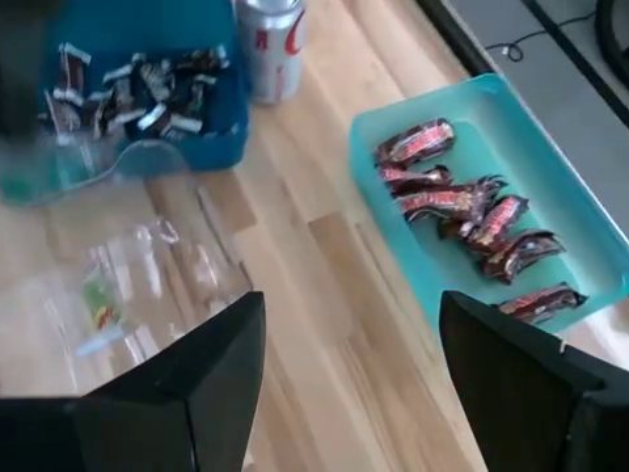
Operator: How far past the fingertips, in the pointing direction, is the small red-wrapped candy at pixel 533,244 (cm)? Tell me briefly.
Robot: Around 28.6 cm forward.
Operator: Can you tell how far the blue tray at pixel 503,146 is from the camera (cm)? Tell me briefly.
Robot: Roughly 47.3 cm.
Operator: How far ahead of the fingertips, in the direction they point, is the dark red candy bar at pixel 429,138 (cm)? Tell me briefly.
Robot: Approx. 36.1 cm.
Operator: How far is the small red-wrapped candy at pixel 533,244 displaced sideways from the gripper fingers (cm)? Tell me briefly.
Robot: It's 19.7 cm to the right.
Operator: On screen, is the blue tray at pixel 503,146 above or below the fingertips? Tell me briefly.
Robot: The blue tray at pixel 503,146 appears above the fingertips in the picture.
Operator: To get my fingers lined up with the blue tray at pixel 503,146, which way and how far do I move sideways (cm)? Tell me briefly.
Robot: Looks like 19.5 cm to the right.
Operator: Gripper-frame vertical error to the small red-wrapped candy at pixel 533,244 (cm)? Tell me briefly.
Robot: The gripper should go 9.6 cm down.
